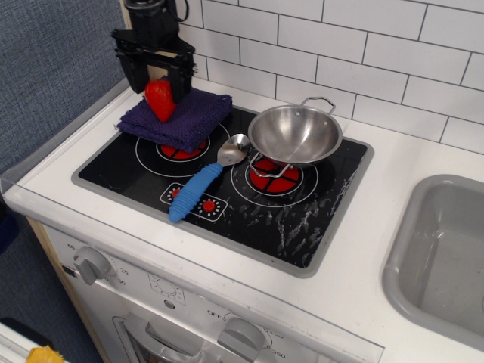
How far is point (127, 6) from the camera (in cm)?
44.5
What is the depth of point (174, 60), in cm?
49.2
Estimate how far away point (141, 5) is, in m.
0.44
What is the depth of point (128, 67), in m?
0.51
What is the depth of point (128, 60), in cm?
50.3
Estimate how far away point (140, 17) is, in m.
0.46
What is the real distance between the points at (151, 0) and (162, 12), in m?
0.02
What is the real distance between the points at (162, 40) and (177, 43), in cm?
1.5
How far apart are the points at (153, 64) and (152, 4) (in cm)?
7.2
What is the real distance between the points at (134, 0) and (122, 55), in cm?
7.2
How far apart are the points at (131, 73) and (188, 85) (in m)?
0.06
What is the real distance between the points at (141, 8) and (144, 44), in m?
0.04
